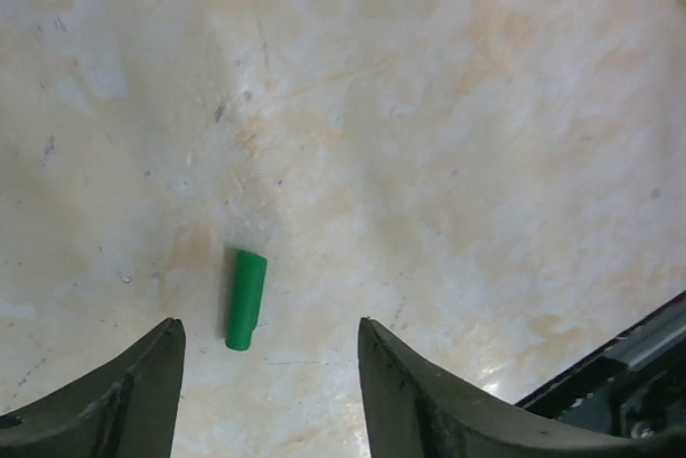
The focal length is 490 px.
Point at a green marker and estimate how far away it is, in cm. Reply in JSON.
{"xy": [251, 263], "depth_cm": 19.3}
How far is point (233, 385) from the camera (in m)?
0.215
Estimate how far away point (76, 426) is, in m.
0.072
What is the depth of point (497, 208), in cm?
24.6
